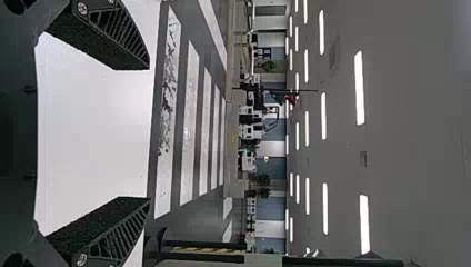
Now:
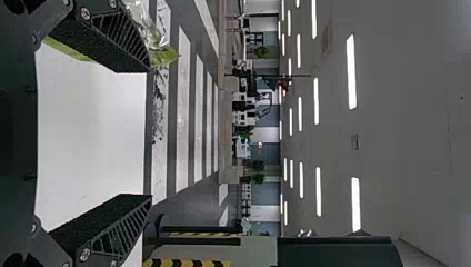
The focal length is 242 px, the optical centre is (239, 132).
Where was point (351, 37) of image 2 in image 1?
[359, 54]
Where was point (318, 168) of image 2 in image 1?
[325, 184]
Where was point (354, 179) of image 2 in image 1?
[363, 197]
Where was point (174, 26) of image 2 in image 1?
[184, 40]
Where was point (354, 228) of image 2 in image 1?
[363, 249]
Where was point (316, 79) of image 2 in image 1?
[323, 94]
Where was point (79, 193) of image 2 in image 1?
[77, 209]
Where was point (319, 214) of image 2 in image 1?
[325, 232]
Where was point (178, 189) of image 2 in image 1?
[182, 202]
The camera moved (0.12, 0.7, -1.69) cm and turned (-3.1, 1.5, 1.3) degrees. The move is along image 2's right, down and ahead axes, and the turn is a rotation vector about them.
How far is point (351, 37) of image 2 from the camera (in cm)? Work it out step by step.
Match in image 1: (359, 54)
Lens distortion: small
With the camera's turn undone = (359, 54) rotated by (3.1, -1.5, -1.3) degrees = (351, 38)
Disparity in y = 38 - 37 = 1 px, too small to triangulate
Estimated depth ≈ 410.5 cm
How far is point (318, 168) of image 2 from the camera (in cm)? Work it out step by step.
Match in image 1: (325, 184)
Lens distortion: small
With the camera's turn undone = (325, 184) rotated by (3.1, -1.5, -1.3) degrees = (318, 168)
Disparity in x = 318 - 318 = 0 px, too small to triangulate
Estimated depth ≈ 630.4 cm
